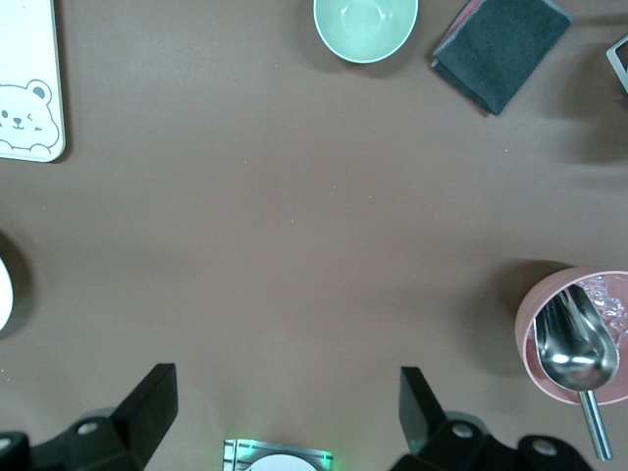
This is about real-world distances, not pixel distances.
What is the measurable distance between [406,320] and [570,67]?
1.347ft

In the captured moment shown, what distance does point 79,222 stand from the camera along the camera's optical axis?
57.3 cm

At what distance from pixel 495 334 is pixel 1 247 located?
78.5 centimetres

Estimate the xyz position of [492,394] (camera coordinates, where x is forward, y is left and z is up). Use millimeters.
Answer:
(618, -288, -259)

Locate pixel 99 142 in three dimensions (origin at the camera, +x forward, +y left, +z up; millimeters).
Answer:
(540, 311, 135)

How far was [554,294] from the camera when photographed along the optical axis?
0.489 m

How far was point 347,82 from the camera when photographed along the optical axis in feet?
1.653

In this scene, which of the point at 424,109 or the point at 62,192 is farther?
the point at 62,192

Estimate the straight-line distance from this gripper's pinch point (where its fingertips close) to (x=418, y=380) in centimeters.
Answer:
5.7

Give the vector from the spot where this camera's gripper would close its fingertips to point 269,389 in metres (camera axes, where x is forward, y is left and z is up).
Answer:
(0.472, 0.068, -0.195)

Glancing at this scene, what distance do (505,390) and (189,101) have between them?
0.657m

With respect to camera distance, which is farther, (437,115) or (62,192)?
(62,192)

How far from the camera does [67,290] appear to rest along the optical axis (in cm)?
60.5

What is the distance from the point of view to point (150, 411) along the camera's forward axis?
126 millimetres

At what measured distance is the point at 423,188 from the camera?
0.536m

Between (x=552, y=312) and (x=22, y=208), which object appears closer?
(x=552, y=312)

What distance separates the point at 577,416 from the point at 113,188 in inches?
32.27

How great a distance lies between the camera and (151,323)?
2.014 ft

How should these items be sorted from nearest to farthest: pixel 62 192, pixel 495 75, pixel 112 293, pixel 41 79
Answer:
pixel 495 75 → pixel 41 79 → pixel 62 192 → pixel 112 293

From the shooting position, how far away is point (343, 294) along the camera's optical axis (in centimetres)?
58.5

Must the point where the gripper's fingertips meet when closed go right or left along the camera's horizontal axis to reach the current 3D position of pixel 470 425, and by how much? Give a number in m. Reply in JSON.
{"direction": "right", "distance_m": 0.054}

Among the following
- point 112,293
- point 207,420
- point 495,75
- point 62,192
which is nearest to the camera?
point 495,75

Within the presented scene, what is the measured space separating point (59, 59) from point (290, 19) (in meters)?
0.320

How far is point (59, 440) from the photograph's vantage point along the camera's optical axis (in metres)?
0.103

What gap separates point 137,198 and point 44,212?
151mm

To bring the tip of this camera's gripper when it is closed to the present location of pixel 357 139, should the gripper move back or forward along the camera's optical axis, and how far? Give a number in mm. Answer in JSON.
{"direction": "forward", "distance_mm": 359}

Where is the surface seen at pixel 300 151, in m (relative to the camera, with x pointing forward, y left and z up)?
(0.531, 0.022, 0.119)
